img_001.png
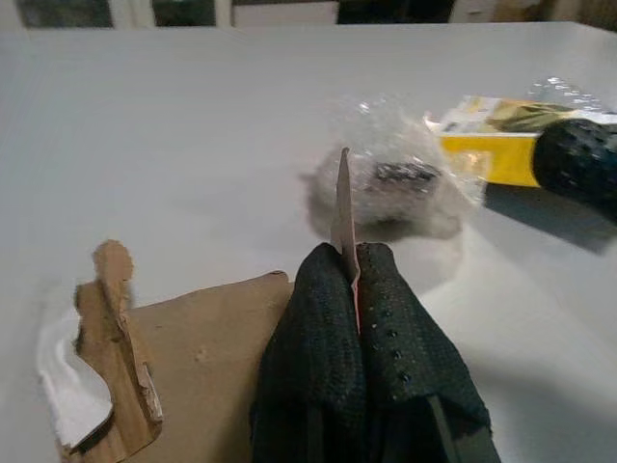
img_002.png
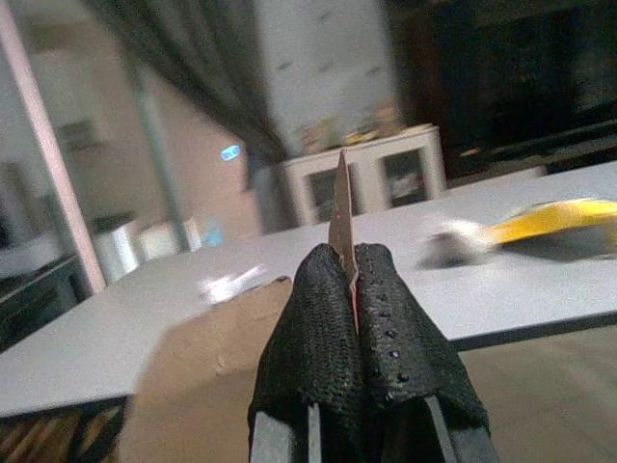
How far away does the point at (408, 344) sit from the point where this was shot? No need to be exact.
60 mm
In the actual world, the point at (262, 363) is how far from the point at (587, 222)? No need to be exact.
495 mm
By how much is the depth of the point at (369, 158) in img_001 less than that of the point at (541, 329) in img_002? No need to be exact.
127 mm
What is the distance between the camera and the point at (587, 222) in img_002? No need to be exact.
438 mm
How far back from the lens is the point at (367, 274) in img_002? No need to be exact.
77 mm
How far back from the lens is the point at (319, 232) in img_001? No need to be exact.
241 mm
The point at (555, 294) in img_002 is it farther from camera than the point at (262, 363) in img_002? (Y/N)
Y
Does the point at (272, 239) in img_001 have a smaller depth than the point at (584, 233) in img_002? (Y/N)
Y
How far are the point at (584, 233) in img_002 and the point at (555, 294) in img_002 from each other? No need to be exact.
146 mm
